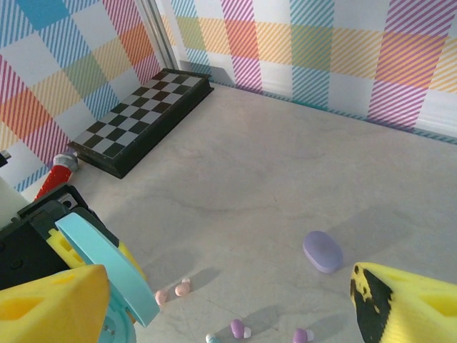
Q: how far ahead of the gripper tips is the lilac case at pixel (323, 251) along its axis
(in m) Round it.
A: 0.22 m
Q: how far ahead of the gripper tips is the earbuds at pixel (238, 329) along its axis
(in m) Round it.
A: 0.16 m
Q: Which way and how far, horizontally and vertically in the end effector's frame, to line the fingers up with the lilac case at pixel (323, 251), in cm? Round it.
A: 13 cm to the right; 19 cm down
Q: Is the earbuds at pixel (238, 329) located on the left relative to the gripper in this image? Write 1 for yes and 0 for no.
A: 0
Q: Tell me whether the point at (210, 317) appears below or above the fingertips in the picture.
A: below
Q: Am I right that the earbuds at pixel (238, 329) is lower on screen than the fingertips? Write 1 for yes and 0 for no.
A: 1
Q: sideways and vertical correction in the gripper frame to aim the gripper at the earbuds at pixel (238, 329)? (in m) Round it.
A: 0.01 m to the right; 0.26 m down
